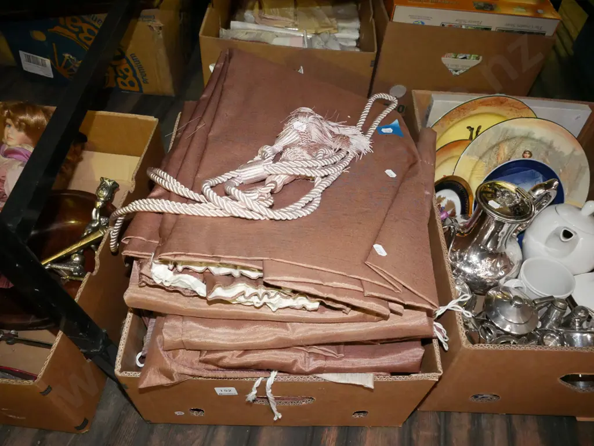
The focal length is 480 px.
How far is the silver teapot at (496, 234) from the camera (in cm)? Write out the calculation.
Endpoints: (536, 184), (483, 294)
Actual span: about 21.8 cm
Span in the image = sqrt((536 - 483)^2 + (294 - 184)^2) = 122 px
Distance from the camera = focal length * actual span / span in the image = 480 * 21.8 / 122 = 85.8 cm
